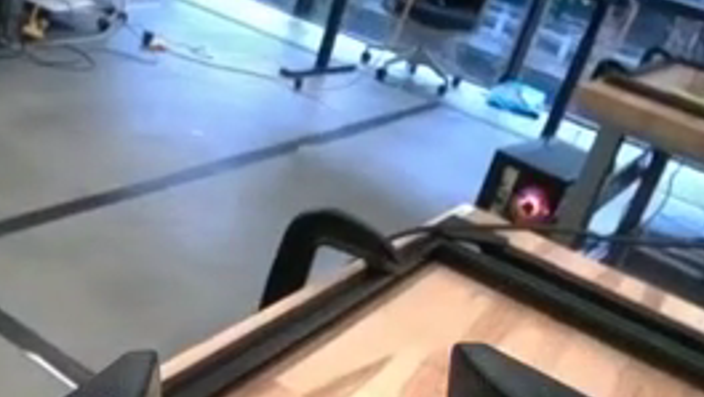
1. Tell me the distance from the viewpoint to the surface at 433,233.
0.823 m
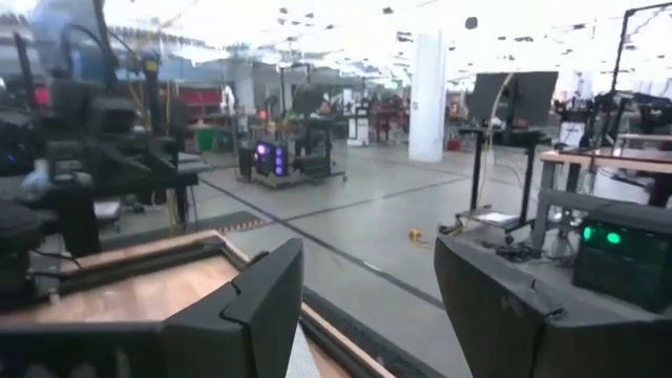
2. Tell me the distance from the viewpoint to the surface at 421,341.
1.776 m
